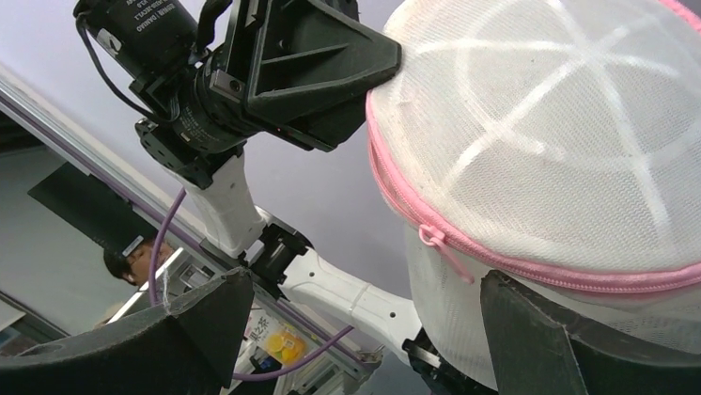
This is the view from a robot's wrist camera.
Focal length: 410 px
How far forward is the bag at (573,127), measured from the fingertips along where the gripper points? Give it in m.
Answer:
Approx. 0.034 meters.
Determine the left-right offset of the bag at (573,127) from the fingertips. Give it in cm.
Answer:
Right by 7.4 centimeters.
